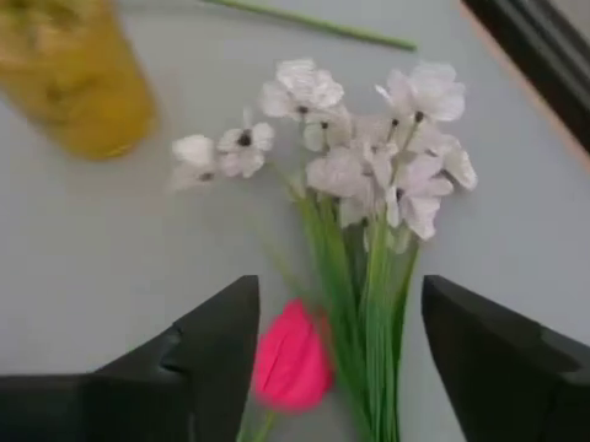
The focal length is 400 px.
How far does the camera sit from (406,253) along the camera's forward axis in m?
0.194

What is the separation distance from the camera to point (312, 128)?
0.744 feet

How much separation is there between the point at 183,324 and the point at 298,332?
0.108 meters

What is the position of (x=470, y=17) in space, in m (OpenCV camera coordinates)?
(0.117, -0.136, 0.263)

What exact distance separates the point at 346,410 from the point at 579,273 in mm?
149

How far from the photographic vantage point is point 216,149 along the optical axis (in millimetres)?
220

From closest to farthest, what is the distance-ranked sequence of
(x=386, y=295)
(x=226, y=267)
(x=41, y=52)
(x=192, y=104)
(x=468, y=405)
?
(x=468, y=405) < (x=41, y=52) < (x=386, y=295) < (x=226, y=267) < (x=192, y=104)

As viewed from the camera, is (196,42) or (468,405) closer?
(468,405)

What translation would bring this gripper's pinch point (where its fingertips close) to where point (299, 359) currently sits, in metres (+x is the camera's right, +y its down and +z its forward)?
(-0.011, 0.040, 0.063)

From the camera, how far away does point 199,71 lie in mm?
238

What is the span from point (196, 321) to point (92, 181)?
0.553ft

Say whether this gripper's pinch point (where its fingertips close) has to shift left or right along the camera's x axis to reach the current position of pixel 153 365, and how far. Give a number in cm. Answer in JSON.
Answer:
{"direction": "left", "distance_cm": 3.4}

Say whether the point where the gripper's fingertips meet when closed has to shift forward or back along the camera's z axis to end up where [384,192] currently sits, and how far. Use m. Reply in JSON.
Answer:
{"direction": "forward", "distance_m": 0.063}

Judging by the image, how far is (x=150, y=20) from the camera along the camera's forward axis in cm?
24.7

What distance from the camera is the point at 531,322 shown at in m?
0.076

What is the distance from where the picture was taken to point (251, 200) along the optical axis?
21.6 cm

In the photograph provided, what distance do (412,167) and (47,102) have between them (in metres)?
0.157

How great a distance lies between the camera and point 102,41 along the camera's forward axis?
0.533ft

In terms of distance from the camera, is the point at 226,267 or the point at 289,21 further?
the point at 289,21

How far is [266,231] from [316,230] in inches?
1.10

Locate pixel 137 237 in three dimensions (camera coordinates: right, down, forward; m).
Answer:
(-0.081, 0.009, 0.206)

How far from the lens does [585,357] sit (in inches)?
2.52

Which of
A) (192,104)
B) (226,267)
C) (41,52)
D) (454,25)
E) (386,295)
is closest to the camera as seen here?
(41,52)

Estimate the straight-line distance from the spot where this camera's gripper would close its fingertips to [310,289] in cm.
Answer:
9.6

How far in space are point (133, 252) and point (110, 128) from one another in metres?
0.062

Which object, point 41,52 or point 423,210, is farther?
point 423,210

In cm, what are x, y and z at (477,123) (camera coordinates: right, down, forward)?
(11.1, -5.9, 23.9)
